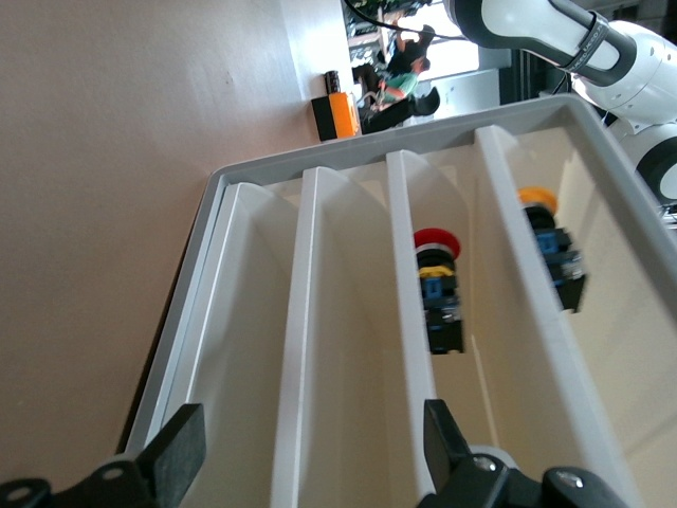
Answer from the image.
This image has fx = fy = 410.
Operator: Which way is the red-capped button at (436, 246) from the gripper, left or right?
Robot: Right
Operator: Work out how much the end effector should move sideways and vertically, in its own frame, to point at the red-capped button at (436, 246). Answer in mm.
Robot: 72 mm right / 61 mm up
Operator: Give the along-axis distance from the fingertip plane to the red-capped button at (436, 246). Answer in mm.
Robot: Approximately 108 mm
